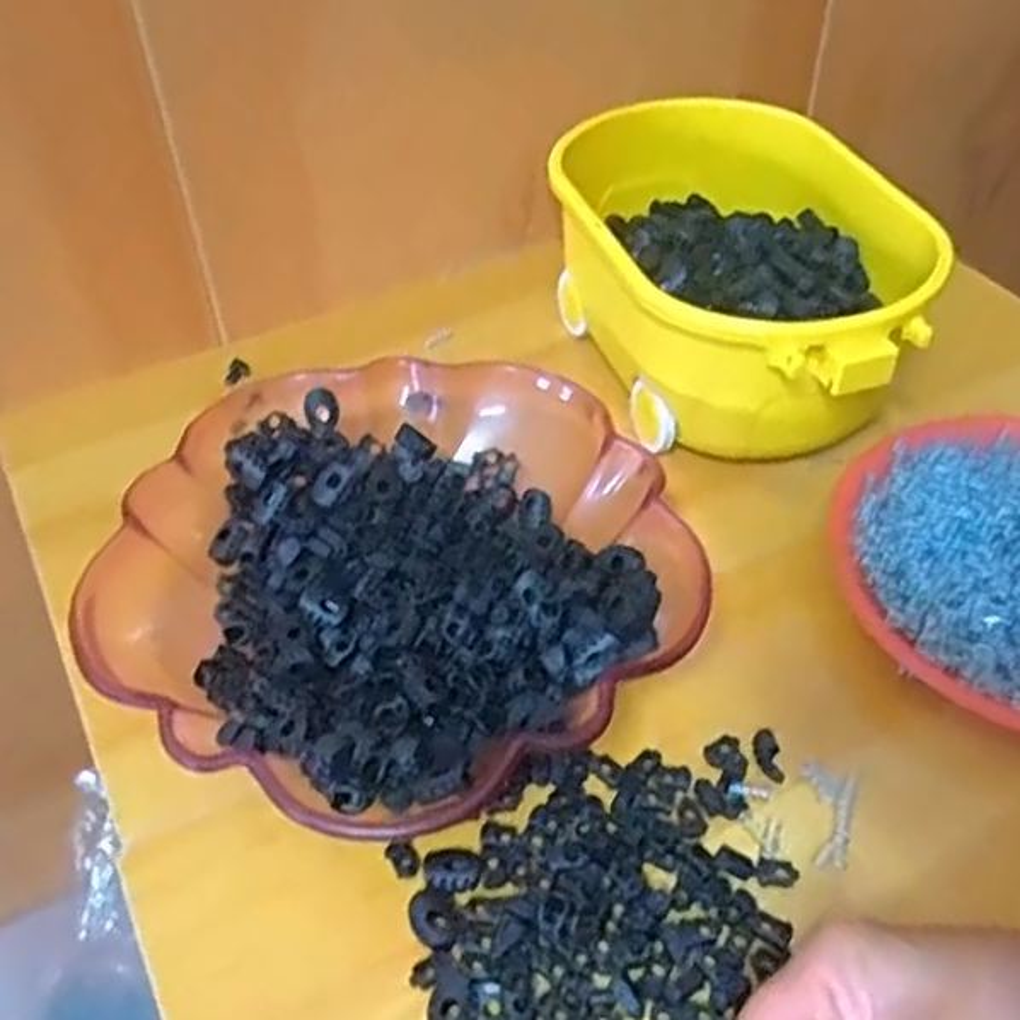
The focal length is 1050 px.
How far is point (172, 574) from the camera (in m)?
0.448
